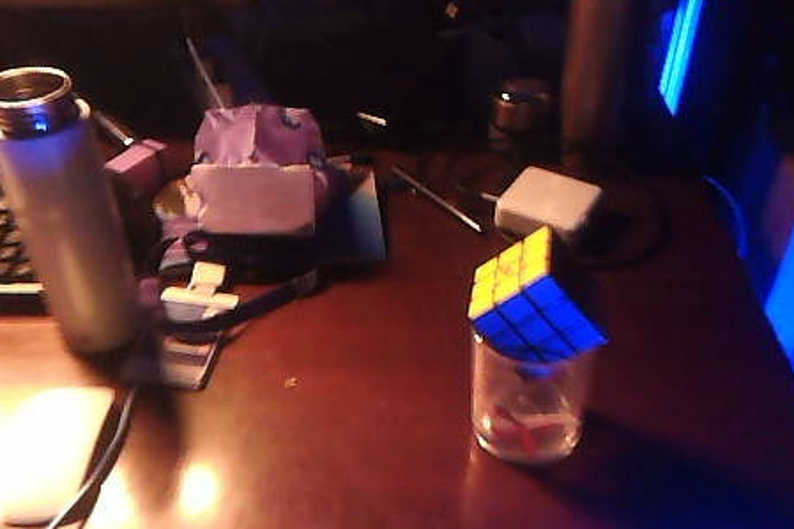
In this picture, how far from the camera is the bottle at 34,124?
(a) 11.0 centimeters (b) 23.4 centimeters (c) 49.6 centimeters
c
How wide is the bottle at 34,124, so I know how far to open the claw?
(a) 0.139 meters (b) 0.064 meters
b
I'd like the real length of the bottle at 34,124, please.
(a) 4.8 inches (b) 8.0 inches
b
